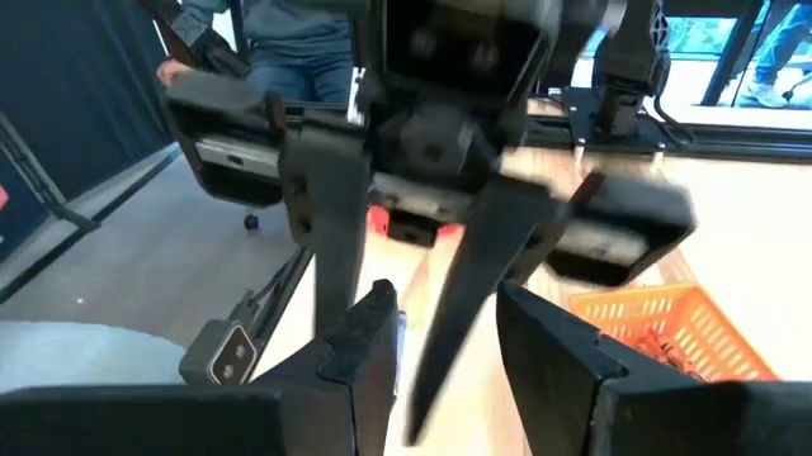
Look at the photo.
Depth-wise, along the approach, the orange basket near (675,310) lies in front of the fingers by 0.197 m.
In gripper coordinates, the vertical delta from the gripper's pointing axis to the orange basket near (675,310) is 0.128 m down.
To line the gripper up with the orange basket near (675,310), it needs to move 0.206 m to the right.
